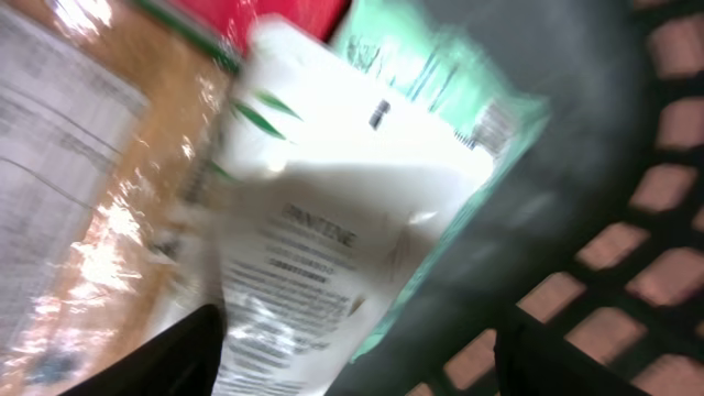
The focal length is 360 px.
### What's the camera's distance to the point at (605, 204)? (Unit: centimetres) Roughly is fine. Just the number.
15

### Give me the direct distance from the point at (176, 29) to the point at (605, 204). (Unit: centimetres) Roughly is fine. Just the number.
17

### In this picture, how far from the camera is the point at (61, 195)? (Unit: centimetres) Roughly is fine. Just the number.
9

### What's the length of the vector from the point at (69, 198) to the point at (48, 351)? (Unit: centimetres) Roughly is fine. Just the number.
5

### Guess how far the point at (69, 198) is from the lens. (Unit: centimetres) Roughly is fine. Just the number.
9

### Tell me the distance from the viewpoint to the point at (176, 29). (Unit: centimetres) Roughly is fine. Just the number.
9

### Where along the depth axis is the point at (48, 351), counting from the camera? (Unit: centimetres) Roughly is fine. Just the number.
10

